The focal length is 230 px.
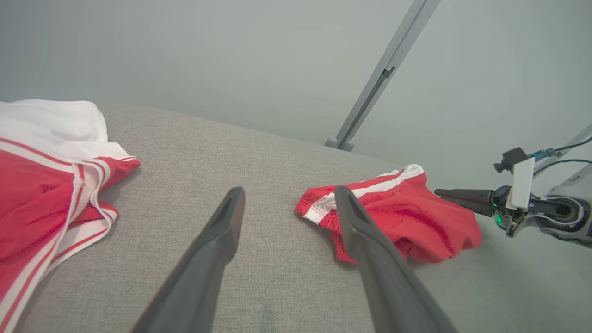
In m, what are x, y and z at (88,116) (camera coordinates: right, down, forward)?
(-0.236, -0.052, 0.253)

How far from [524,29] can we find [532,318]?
756 mm

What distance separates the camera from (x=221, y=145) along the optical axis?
1.111ft

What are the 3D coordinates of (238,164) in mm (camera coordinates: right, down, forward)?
(-77, 3, 315)

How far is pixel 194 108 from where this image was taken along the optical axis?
0.63 m

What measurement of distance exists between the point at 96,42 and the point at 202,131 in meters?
0.39

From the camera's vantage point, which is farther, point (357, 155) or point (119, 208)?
point (357, 155)

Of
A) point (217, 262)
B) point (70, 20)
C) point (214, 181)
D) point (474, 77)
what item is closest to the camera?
point (217, 262)

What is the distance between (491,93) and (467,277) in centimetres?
73.5

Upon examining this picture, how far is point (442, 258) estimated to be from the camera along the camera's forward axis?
239 millimetres

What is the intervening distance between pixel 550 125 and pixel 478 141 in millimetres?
323

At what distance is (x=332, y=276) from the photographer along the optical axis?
0.765ft

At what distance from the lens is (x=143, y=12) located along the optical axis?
18.37 inches

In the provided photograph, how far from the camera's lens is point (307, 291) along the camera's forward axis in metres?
0.21

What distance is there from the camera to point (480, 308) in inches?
10.75

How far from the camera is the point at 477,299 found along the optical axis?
28.1cm

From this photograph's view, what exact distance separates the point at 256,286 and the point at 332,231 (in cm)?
10.8

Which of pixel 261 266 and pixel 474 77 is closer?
pixel 261 266

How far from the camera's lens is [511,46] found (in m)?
0.65

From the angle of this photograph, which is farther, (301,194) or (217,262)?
(301,194)

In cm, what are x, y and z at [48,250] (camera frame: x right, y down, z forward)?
(-18.0, 6.4, 15.8)

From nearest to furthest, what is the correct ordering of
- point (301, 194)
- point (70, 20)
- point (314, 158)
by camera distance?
point (301, 194) → point (314, 158) → point (70, 20)

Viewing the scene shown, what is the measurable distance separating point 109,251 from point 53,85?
2.017 ft
